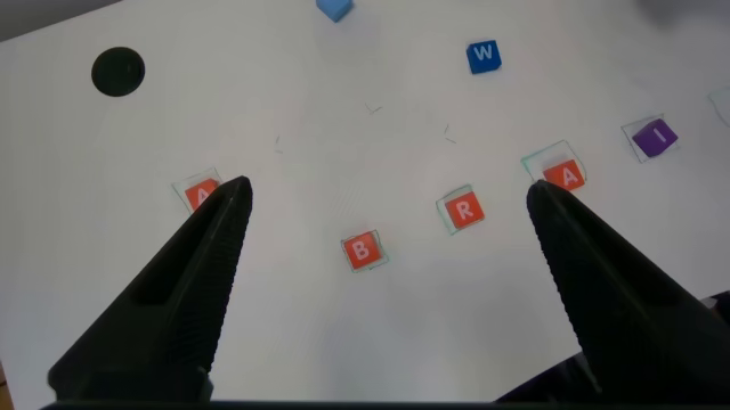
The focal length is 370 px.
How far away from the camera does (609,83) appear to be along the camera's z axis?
0.417m

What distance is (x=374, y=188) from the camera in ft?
1.298

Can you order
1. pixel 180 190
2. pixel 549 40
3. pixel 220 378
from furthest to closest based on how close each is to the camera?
pixel 549 40 → pixel 180 190 → pixel 220 378

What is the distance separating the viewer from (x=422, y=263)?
15.21 inches

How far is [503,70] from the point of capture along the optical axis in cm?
41.6

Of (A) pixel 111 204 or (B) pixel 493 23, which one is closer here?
(A) pixel 111 204

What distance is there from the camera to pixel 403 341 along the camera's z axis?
1.232ft

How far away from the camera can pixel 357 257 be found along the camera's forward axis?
14.63 inches

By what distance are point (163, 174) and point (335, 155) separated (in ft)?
0.610

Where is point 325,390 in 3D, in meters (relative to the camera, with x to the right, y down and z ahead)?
(-0.032, 0.187, 0.368)

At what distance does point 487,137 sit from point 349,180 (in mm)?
160

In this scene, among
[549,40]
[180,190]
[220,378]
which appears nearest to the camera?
[220,378]

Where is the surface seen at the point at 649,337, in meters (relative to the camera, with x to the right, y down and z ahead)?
(0.060, 0.028, 0.075)

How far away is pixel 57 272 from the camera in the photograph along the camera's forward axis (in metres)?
0.378

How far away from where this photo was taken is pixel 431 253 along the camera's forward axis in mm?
388

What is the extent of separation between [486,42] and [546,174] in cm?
15.9

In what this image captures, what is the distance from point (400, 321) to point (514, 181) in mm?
194

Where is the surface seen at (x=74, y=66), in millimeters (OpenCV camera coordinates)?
(-316, -153, 407)

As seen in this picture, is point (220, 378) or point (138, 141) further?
point (138, 141)

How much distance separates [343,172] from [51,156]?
0.316m

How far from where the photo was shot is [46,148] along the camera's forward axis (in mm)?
395

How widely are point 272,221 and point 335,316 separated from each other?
119 mm

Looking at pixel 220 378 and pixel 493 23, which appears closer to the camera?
pixel 220 378
